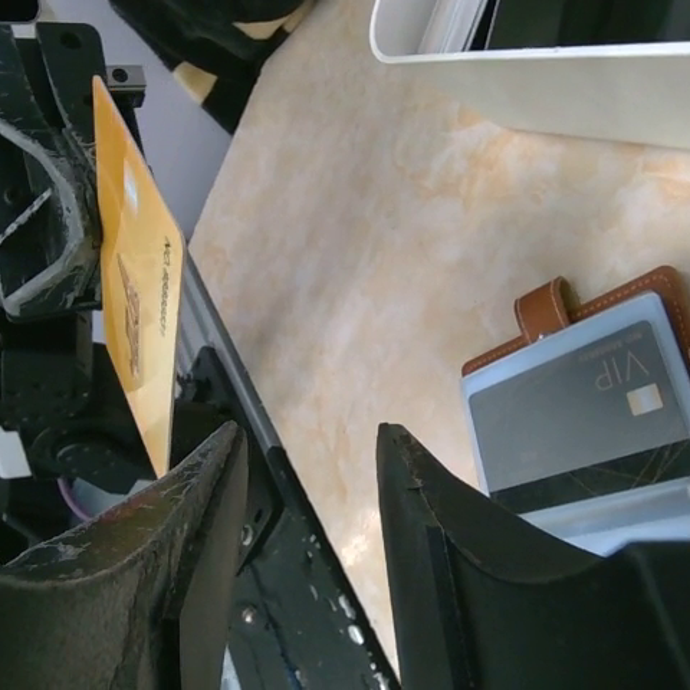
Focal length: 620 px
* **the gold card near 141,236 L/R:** left
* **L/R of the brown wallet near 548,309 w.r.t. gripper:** right
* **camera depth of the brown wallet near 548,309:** 24.7 centimeters
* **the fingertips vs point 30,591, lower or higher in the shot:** higher
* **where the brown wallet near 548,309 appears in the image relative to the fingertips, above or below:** above
